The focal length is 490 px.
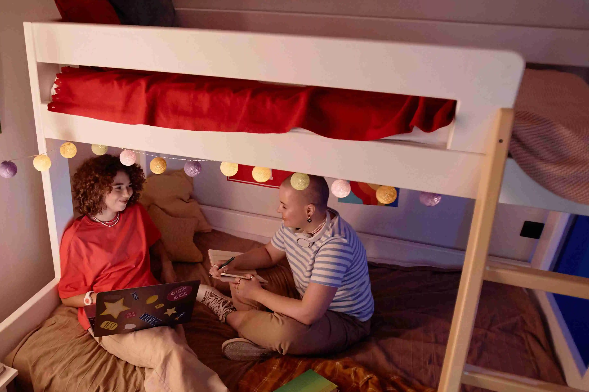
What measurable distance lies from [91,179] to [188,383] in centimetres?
88

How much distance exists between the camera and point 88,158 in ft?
7.70

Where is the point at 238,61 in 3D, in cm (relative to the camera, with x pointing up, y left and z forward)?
(38, 16, 138)

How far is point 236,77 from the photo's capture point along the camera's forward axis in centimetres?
138

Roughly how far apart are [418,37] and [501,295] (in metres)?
1.29

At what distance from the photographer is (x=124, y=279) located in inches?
75.0

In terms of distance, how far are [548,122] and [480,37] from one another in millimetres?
1259

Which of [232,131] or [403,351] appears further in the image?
[403,351]

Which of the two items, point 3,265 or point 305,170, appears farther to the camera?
point 3,265

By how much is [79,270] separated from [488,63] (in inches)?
63.1

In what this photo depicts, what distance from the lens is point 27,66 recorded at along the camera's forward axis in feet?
6.40

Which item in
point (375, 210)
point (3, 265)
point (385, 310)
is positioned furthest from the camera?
point (375, 210)

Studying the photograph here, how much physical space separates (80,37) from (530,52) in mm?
1939

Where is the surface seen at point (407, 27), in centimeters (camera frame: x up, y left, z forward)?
(80, -51, 250)

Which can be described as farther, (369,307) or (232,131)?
(369,307)

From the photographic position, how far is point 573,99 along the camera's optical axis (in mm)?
1774

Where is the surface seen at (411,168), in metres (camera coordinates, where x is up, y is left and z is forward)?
(0.07, -0.31, 1.42)

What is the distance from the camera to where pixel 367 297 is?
208cm

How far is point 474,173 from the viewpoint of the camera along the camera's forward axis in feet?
4.63

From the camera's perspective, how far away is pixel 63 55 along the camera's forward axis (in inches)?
59.8

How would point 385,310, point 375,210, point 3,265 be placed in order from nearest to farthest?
point 3,265 → point 385,310 → point 375,210

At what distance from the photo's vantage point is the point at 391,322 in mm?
2220

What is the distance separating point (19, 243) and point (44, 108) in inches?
30.3
